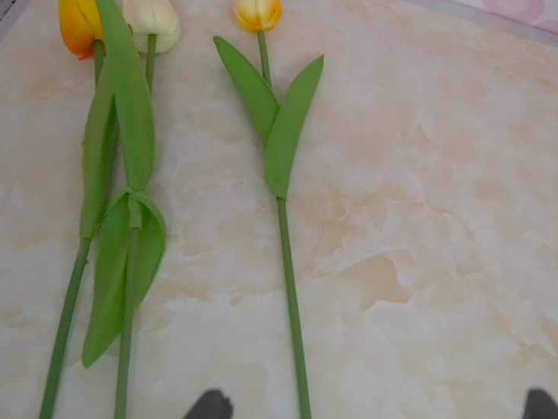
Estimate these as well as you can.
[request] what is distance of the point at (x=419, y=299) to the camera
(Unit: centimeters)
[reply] 30.3 centimeters
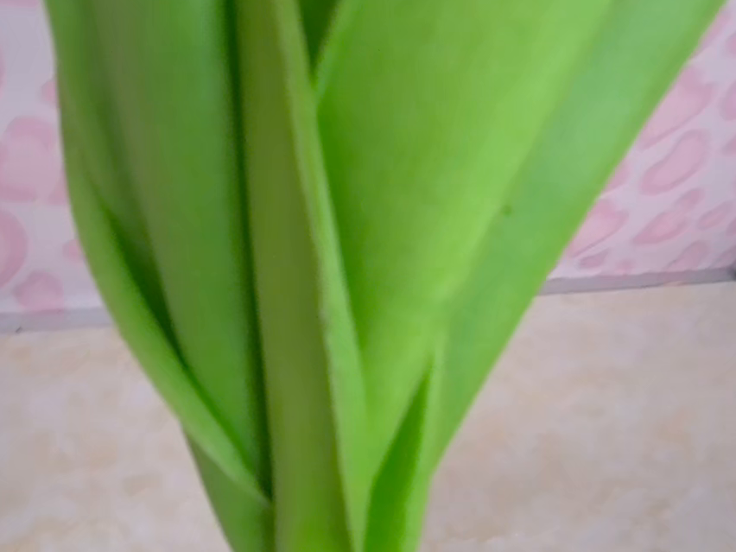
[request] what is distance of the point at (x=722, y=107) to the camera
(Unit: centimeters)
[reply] 63.9 centimeters
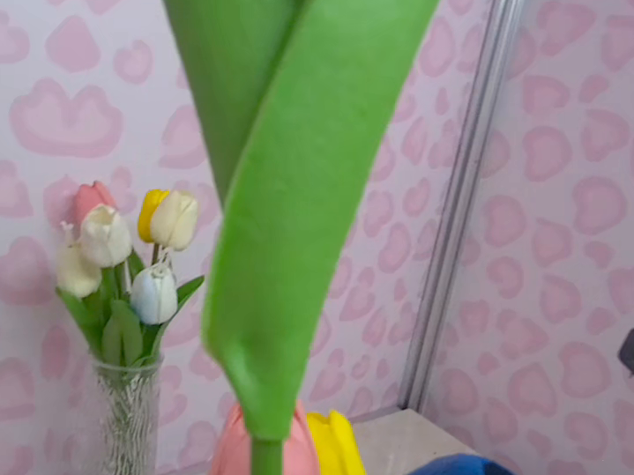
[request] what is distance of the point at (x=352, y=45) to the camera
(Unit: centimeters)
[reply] 7.7 centimeters
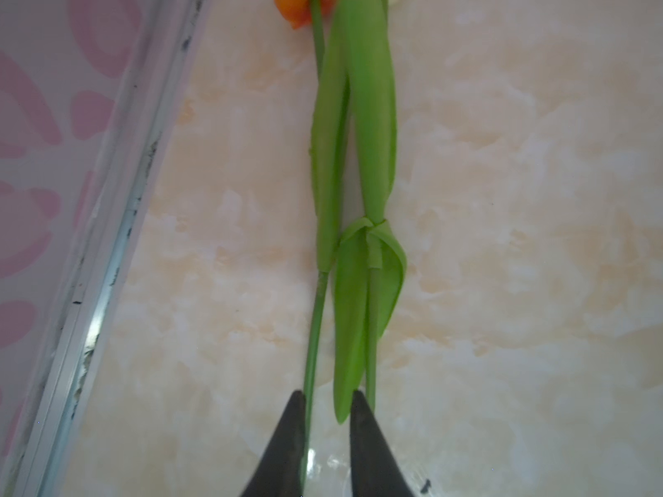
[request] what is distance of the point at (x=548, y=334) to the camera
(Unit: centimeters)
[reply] 13.2 centimeters
